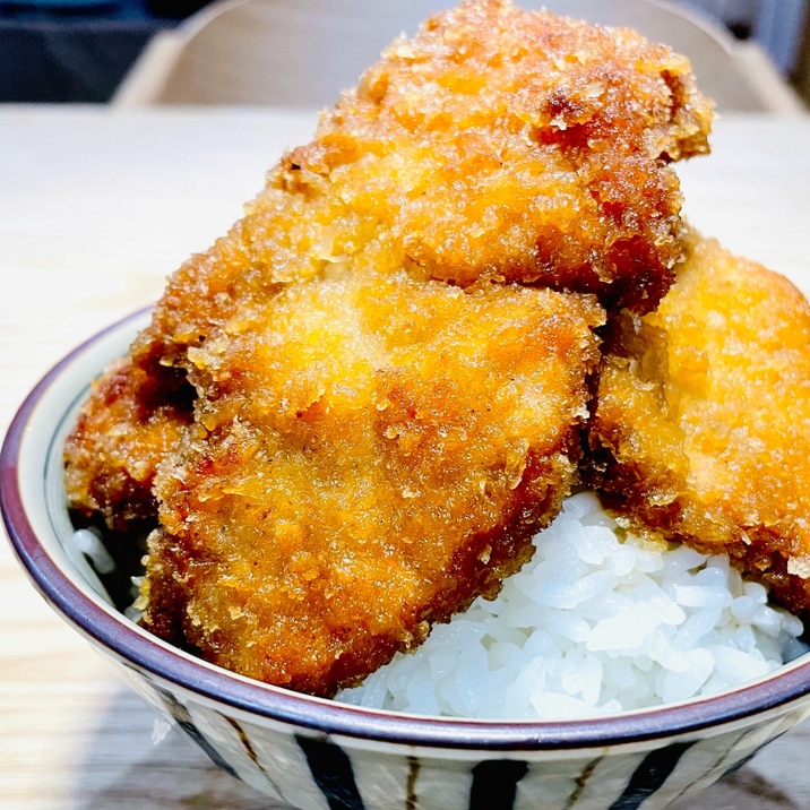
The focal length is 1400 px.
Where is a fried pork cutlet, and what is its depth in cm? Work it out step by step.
Pixel: (364, 471)
Edge pixels: (167, 637), (582, 298)
Span in pixels = sqrt((582 - 167)^2 + (637 - 298)^2) = 536 px
Real span ≈ 7.5 cm
Depth = focal length * real span / span in pixels = 1400 * 7.5 / 536 = 19.6 cm
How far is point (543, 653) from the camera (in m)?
0.212
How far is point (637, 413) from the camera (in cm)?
21.0
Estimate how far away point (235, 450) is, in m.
0.197
